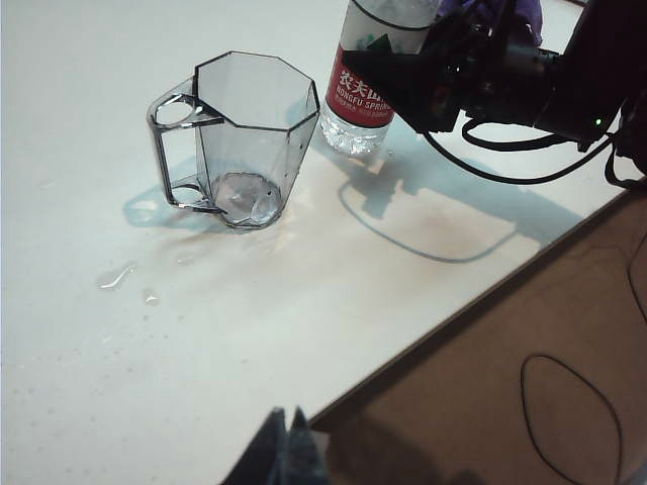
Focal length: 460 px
Prompt: how wide would u say the mug is
Reply in plain English.
Response: It measures about 101 millimeters.

